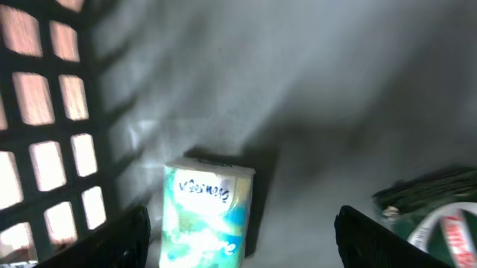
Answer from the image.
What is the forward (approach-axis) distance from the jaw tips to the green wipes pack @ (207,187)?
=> 42 millimeters along the approach axis.
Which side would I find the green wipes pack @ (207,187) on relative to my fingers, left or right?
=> Easy: left.
